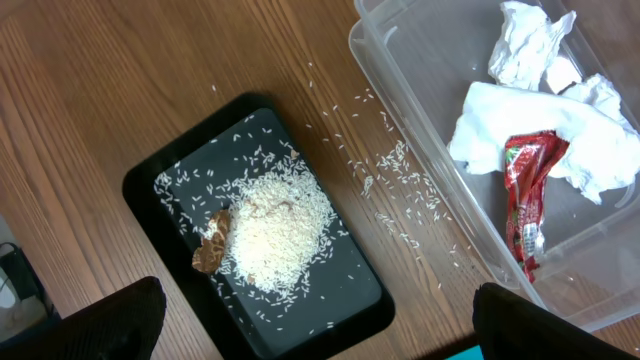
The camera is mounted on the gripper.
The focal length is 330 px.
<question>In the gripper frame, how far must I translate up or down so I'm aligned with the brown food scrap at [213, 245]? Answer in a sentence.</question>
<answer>The gripper's vertical error to the brown food scrap at [213, 245], expressed in its own frame, is 14.3 centimetres down.</answer>
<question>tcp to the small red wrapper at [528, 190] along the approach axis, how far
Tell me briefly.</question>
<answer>19.1 centimetres along the approach axis.</answer>
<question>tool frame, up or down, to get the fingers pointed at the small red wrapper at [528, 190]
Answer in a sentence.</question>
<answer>In gripper coordinates, the vertical direction toward the small red wrapper at [528, 190] is down.</answer>
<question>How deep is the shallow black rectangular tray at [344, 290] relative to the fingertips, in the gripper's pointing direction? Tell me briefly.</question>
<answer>Around 19.9 centimetres forward.</answer>
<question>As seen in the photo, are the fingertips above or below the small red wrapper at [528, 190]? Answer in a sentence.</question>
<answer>In the photo, the fingertips are below the small red wrapper at [528, 190].</answer>
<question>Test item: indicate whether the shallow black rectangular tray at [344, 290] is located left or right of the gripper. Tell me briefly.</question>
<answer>Should be right.</answer>
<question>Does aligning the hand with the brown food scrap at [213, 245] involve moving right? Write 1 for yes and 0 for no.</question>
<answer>0</answer>
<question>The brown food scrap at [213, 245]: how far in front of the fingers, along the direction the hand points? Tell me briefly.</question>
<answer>The brown food scrap at [213, 245]: 21.2 centimetres.</answer>
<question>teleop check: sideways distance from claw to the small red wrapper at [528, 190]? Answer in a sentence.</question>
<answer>That's 19.0 centimetres right.</answer>
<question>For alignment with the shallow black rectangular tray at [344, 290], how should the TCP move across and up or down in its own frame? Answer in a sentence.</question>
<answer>Move the gripper 2.6 centimetres right and 19.4 centimetres down.</answer>
